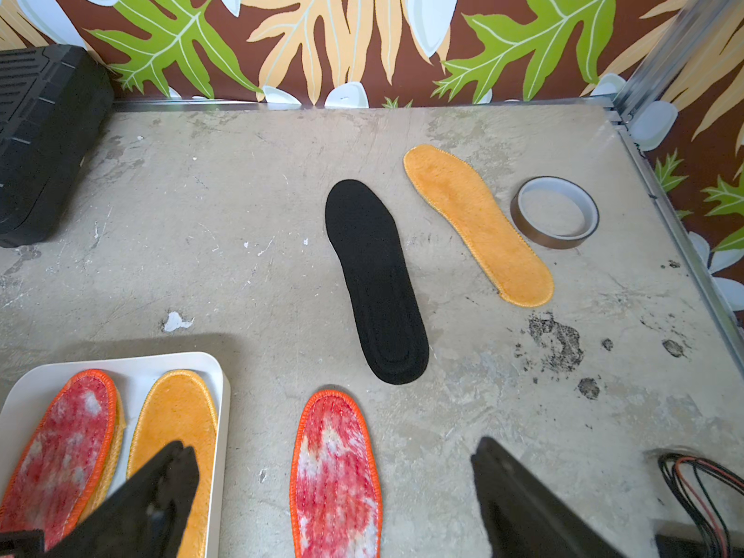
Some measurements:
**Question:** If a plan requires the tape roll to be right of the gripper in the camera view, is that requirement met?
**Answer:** yes

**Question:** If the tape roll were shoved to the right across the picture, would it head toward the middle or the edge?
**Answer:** the edge

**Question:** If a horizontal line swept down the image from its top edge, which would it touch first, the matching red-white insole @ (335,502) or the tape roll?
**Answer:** the tape roll

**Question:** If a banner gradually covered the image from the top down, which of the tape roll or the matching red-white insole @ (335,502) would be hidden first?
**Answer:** the tape roll

